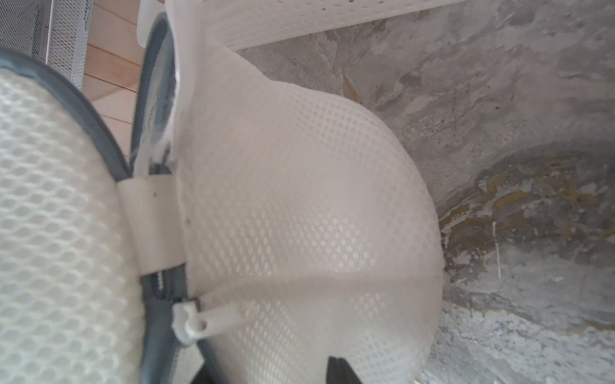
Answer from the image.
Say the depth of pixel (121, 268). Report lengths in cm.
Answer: 6.7 cm
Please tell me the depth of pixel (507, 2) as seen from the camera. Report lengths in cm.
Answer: 16.7 cm
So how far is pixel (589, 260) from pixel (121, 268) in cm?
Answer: 17.9 cm
